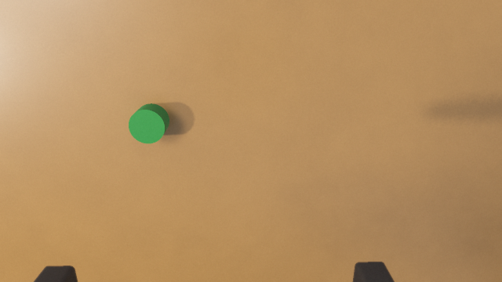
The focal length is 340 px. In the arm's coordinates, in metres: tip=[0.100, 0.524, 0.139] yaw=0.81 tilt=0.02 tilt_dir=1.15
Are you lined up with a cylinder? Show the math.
Cylinder: pixel (149, 123)
Where the gripper would land: (228, 121)
Offset right in the image: about -0.062 m
Offset up in the image: about 0.006 m
Image right, in the arm's axes = (cos(yaw), sin(yaw)) = (cos(0.81), sin(0.81)) = (0.689, 0.724)
Image up, in the arm's axes = (-sin(yaw), cos(yaw)) = (-0.724, 0.689)
Move = offset right * image right + offset up * image up = -0.062 * (0.689, 0.724) + 0.006 * (-0.724, 0.689) = (-0.047, -0.041) m
Goal = tip + move = (0.100, 0.524) + (-0.047, -0.041) = (0.053, 0.483) m
Distance to move = sqrt((-0.047)^2 + (-0.041)^2) = 0.062 m
Lined up (within 0.02 m)? 0.062 >= 0.02, so no
